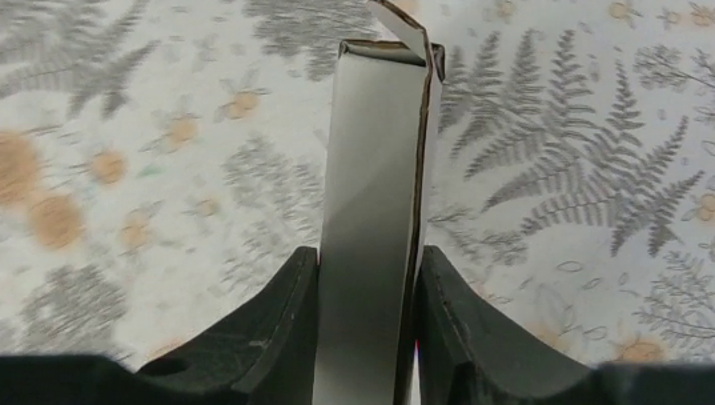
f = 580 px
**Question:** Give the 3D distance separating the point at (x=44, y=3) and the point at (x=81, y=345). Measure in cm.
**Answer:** 18.3 cm

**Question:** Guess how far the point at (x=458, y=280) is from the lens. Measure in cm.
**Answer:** 11.3 cm

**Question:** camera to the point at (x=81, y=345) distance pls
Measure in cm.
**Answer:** 30.1 cm

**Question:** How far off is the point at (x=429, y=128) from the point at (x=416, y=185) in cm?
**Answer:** 1.4 cm

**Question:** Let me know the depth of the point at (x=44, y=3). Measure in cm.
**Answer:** 31.0 cm

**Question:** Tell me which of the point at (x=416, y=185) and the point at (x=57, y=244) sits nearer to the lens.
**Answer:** the point at (x=416, y=185)

